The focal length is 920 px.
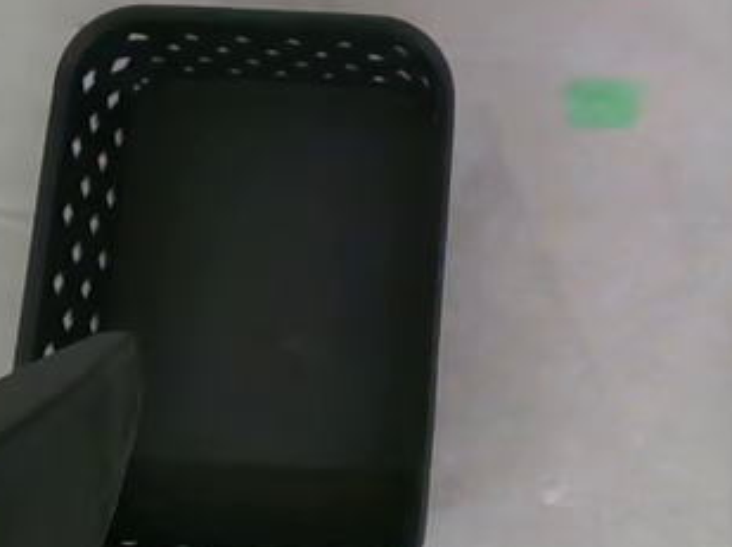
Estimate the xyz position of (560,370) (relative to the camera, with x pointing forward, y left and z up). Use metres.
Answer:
(0.344, -0.073, -0.036)

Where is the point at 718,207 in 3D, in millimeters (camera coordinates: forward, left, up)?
(344, -134, 25)

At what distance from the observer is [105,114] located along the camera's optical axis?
0.345 m

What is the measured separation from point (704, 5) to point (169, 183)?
22.3 cm

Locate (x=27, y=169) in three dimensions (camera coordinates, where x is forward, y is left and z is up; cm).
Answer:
(37.3, 13.6, 4.3)

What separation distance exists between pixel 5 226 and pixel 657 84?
10.39 inches

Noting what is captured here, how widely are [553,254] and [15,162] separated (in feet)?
0.714

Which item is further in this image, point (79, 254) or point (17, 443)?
point (79, 254)

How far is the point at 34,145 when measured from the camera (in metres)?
0.374

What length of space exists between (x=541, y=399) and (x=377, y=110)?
12.7 cm

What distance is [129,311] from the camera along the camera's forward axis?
0.361 meters

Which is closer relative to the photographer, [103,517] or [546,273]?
[103,517]

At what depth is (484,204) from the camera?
0.353 metres

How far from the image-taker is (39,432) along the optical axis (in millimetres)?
85

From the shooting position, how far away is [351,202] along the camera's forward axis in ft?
1.171

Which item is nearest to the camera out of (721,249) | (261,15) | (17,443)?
(17,443)

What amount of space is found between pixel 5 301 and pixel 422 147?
175mm

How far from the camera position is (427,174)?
13.94 inches

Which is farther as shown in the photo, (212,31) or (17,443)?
(212,31)

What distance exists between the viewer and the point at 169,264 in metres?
0.362

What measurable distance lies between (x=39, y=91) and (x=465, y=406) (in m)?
0.213

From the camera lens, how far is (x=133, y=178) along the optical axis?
0.367m

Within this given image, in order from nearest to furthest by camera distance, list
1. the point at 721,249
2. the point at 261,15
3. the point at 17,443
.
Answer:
the point at 17,443, the point at 261,15, the point at 721,249
